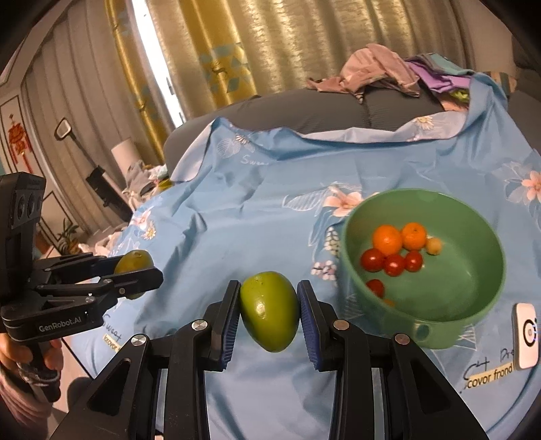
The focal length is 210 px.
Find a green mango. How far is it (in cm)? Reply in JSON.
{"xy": [268, 311], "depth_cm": 9.7}
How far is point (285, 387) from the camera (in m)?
0.168
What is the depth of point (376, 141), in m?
0.501
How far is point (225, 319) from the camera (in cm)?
8.4
